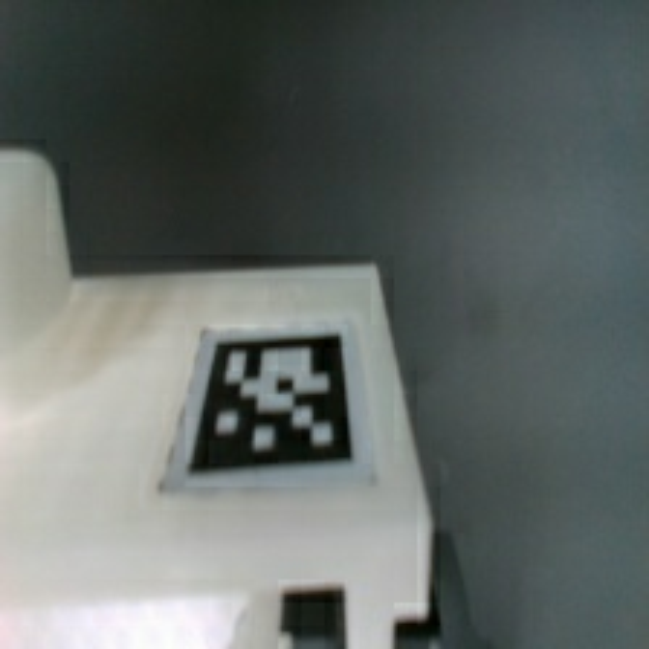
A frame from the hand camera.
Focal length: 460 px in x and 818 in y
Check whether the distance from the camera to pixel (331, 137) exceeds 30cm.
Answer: No
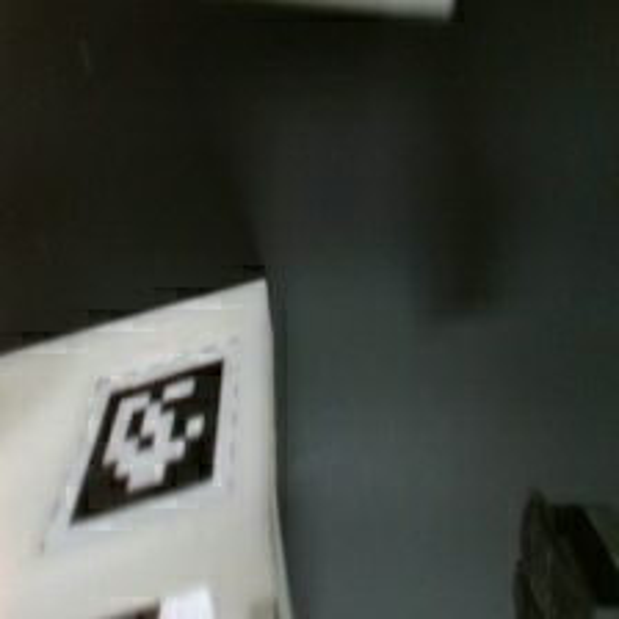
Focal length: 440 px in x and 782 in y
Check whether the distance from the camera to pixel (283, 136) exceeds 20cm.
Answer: No
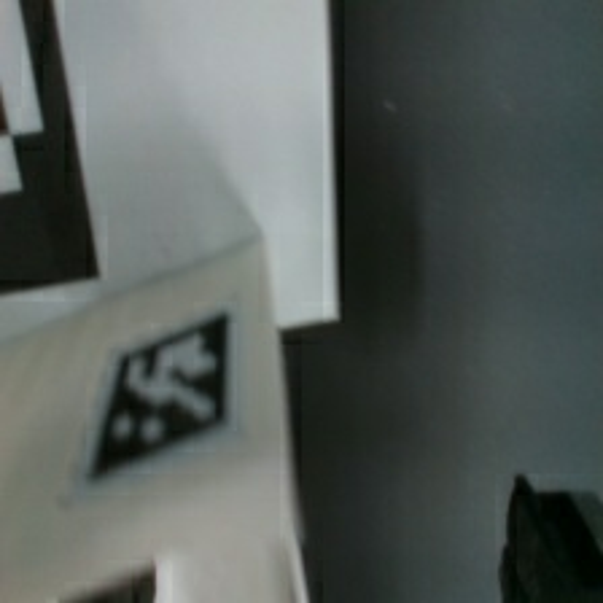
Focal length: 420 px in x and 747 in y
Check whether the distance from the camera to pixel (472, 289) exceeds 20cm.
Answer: No
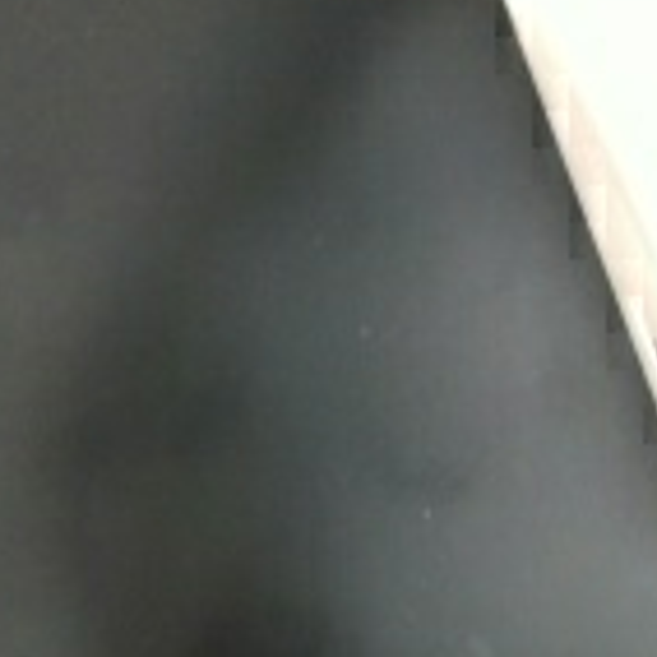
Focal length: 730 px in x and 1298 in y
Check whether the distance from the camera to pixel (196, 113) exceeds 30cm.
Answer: No
